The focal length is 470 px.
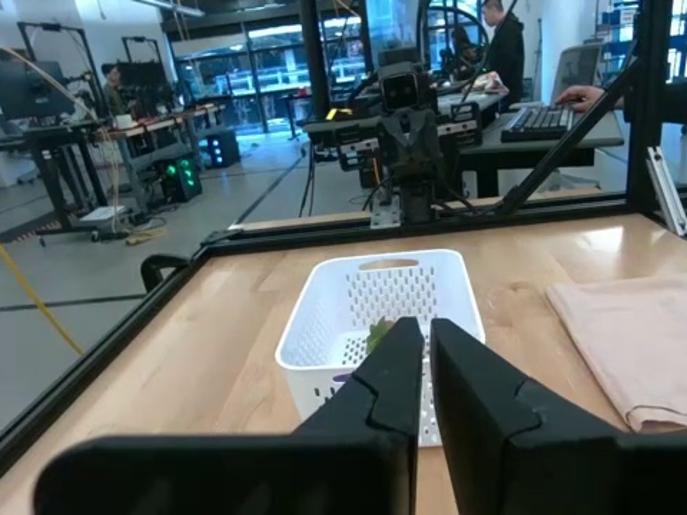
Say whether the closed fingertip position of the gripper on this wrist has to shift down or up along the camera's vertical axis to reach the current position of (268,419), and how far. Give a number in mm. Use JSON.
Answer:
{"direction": "down", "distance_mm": 120}

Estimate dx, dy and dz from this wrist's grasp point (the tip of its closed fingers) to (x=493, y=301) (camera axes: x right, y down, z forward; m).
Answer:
(0.155, 0.031, 0.420)

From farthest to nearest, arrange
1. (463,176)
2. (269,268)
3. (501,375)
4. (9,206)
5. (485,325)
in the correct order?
1. (9,206)
2. (463,176)
3. (269,268)
4. (485,325)
5. (501,375)

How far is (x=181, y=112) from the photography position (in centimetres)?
452.3

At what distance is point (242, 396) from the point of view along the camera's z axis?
442 millimetres

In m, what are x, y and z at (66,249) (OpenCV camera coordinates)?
(-2.166, -0.061, 3.835)

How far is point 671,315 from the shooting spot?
0.434m

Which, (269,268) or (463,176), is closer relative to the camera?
(269,268)

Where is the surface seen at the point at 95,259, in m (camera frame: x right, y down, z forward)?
(-1.785, 0.017, 3.512)

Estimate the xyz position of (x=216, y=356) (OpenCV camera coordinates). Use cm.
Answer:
(-13.6, 10.8, 51.5)

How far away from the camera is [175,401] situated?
451 mm

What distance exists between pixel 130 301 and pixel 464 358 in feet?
9.591

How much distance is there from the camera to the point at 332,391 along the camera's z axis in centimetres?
32.4

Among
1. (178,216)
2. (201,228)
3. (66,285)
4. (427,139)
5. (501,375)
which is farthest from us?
(178,216)

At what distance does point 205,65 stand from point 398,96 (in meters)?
4.727

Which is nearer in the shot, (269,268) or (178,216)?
(269,268)

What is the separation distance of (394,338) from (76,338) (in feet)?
8.874

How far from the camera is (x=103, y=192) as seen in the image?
13.276 feet

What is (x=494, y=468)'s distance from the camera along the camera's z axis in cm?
6.3

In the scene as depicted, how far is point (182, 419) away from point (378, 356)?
1.286 feet

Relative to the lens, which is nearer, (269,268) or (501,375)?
(501,375)

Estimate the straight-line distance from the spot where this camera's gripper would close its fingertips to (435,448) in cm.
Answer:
26.8

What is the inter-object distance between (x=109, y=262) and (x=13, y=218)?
1620mm

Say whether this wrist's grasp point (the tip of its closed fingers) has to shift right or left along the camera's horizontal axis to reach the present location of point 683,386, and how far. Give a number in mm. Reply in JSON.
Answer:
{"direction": "right", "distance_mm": 250}

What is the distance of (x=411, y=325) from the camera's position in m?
0.099

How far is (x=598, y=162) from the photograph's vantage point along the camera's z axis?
3.209 ft
